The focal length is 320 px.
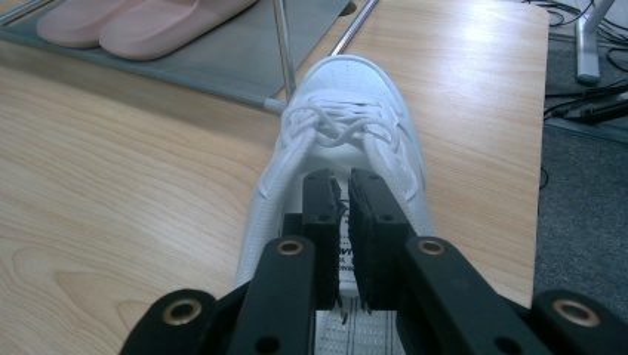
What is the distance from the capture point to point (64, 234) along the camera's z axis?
0.241m

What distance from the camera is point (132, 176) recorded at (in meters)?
0.272

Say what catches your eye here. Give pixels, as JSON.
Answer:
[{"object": "white shoe", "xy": [341, 141]}]

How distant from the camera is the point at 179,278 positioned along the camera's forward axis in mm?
215

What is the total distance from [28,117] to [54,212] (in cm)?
14.4

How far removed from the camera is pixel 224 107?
31.8 cm

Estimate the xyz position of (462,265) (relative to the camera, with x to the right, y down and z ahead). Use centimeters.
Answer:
(3.1, 1.8, 6.6)

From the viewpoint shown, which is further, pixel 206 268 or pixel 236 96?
pixel 236 96

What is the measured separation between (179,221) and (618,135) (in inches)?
56.20

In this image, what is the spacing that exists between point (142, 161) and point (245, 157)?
9.1cm

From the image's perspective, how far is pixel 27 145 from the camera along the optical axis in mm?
303

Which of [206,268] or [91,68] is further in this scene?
[91,68]

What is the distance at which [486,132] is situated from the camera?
0.277m

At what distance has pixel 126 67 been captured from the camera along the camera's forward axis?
0.363 m

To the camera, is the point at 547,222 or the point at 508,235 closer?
the point at 508,235

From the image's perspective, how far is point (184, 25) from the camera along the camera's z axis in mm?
371

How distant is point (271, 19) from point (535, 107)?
313 mm

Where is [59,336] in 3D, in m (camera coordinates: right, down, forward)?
(-0.156, 0.099, 0.197)
